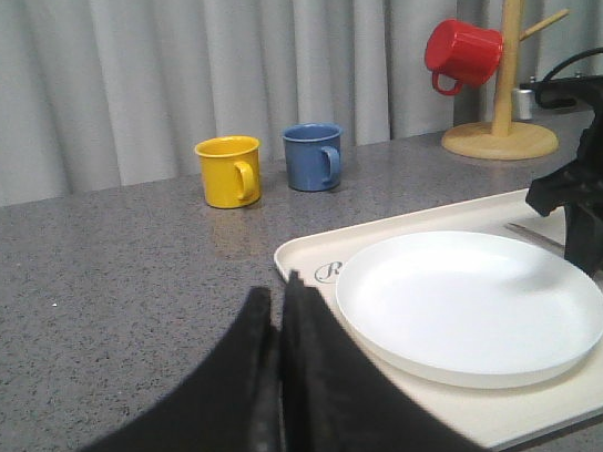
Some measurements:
true distance the red mug @ 461,55 to pixel 381,100: 16 cm
distance camera to the red mug @ 461,55: 67 cm
distance the plate @ 471,299 to pixel 264,71: 46 cm
Euclidean distance pixel 551,247 to pixel 134,226: 42 cm
deeper object, pixel 264,71 vs the plate @ 471,299: pixel 264,71
pixel 214,2 depth value: 68 cm
pixel 429,240 distance to camera: 48 cm
pixel 300,12/pixel 134,226 farther from lens: pixel 300,12
